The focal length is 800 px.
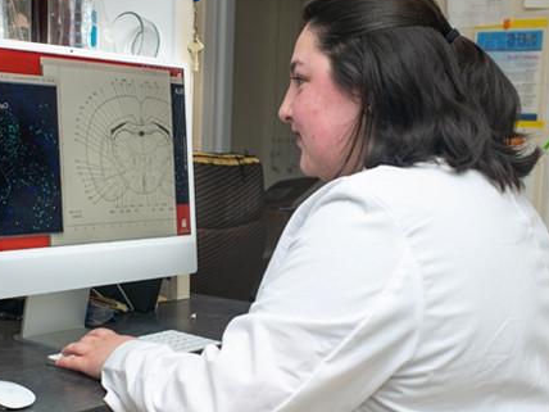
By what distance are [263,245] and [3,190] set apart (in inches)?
53.0

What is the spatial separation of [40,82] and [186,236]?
1.35ft

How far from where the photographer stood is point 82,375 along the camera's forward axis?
43.2 inches

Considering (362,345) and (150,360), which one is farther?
(150,360)

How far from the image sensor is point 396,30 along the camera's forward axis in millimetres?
1052

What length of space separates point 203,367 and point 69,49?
2.07ft

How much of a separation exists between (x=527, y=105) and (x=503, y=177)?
4.52ft

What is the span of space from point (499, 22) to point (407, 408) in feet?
5.60

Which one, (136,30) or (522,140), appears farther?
(136,30)

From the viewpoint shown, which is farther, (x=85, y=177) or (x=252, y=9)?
(x=252, y=9)

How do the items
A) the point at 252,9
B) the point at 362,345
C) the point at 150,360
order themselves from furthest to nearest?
the point at 252,9 → the point at 150,360 → the point at 362,345

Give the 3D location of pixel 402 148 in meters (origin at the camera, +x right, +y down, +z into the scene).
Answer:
(0.16, -0.07, 1.03)

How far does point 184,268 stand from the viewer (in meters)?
1.48

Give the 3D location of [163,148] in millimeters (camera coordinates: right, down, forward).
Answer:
(-204, -106, 1459)

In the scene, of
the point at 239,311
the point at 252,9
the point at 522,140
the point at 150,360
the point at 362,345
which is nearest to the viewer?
the point at 362,345

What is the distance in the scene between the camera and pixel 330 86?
3.52 feet

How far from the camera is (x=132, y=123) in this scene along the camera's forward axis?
1.39m

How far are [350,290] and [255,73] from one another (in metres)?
4.45

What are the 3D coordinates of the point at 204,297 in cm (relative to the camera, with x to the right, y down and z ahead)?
(-15, 20, 174)

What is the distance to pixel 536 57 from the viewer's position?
90.4 inches

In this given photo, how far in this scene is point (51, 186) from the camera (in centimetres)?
125

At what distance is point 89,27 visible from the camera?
1.51 m

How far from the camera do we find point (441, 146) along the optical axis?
3.39 ft
